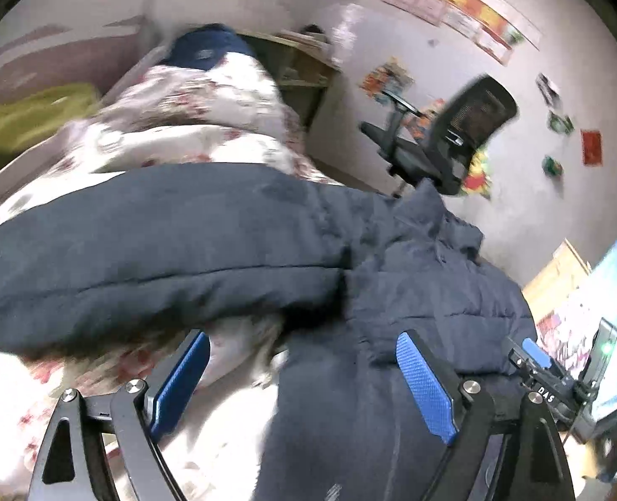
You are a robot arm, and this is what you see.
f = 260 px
Estimate how far from the lens point (143,253) is. Use cm. Reply in plain English. Answer: The depth of point (143,253) is 14.1 cm.
Estimate how far from the lens point (280,347) is. Use cm. Reply in plain English. Answer: The depth of point (280,347) is 21.8 cm.
Estimate how far from the lens point (329,394) is. Use cm. Reply in plain English. Answer: The depth of point (329,394) is 17.4 cm.
Estimate how far from the lens point (80,224) is. Use cm. Reply in plain English. Answer: The depth of point (80,224) is 12.8 cm.
Estimate how far from the lens point (237,252) is. Use cm. Reply in plain English. Answer: The depth of point (237,252) is 18.6 cm.
Estimate how far from the lens point (408,365) is. Use cm. Reply in plain English. Answer: The depth of point (408,365) is 9.8 cm.
